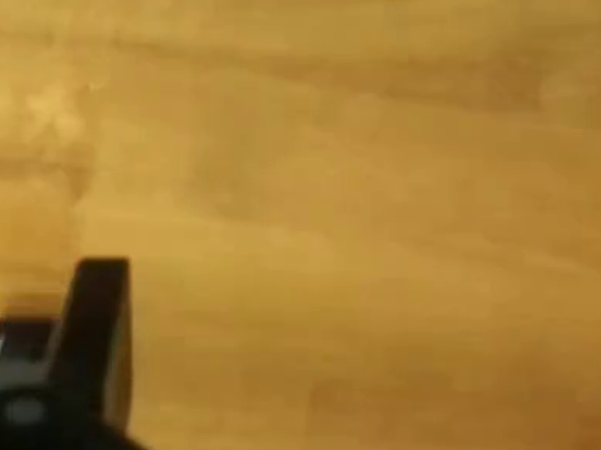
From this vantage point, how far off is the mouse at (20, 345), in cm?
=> 55.0 cm
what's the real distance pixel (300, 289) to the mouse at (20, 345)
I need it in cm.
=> 14.3 cm
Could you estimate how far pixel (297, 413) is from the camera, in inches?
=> 23.7 in
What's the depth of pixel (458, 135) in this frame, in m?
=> 0.578 m
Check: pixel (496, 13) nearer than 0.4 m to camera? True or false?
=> False
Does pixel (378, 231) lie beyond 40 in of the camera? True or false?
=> False
